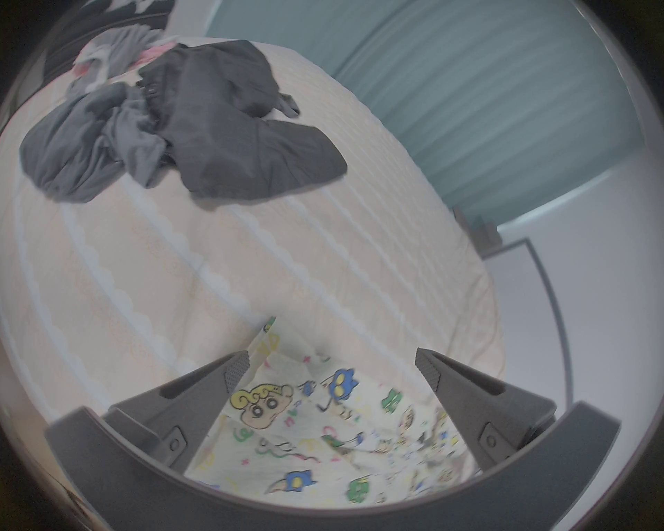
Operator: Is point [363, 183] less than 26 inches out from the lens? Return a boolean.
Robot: true
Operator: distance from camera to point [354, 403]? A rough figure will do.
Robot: around 8 inches
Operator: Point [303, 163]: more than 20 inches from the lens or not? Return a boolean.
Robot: false
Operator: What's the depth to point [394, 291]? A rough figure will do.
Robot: around 13 inches
